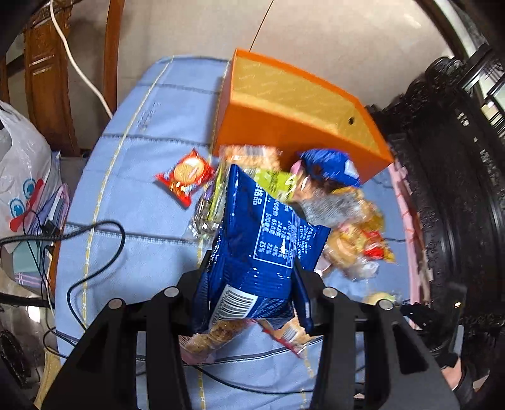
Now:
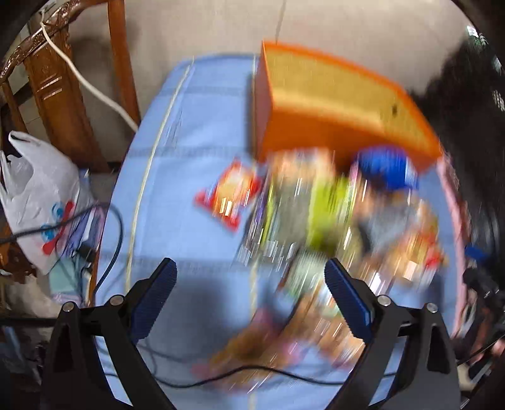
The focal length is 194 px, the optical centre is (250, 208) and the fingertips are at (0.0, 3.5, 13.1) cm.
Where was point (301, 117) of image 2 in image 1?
[255, 115]
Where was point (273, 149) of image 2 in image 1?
[227, 143]
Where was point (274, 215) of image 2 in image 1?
[220, 197]
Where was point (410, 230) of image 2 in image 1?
[347, 222]
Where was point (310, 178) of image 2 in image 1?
[254, 168]
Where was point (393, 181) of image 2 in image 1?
[331, 175]
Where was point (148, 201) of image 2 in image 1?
[115, 179]
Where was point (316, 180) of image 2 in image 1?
[259, 170]
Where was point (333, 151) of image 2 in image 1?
[281, 149]
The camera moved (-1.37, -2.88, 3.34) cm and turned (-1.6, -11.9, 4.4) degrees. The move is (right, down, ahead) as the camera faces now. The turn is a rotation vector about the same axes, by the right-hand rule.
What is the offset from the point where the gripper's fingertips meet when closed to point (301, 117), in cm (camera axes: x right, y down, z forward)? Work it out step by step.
In image 1: (255, 115)
Lens distortion: too large to triangulate
Estimated depth ~ 18.7 cm
Right of the camera ~ 5.5 cm
Down from the camera ~ -9.8 cm
From the fingertips = (right, down, depth) - fingertips = (5.5, -9.8, 18.7) - (0.0, 3.5, 13.1) = (5.5, -13.3, 5.6) cm
Between the fingers? no
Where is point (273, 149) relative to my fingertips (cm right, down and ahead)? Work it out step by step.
In image 1: (227, 143)
Lens distortion: too large to triangulate
Estimated depth ~ 24.2 cm
Right of the camera ~ 3.0 cm
Down from the camera ~ -7.7 cm
From the fingertips = (right, down, depth) - fingertips = (3.0, -7.7, 24.2) - (0.0, 3.5, 13.1) = (3.0, -11.2, 11.1) cm
Between the fingers? no
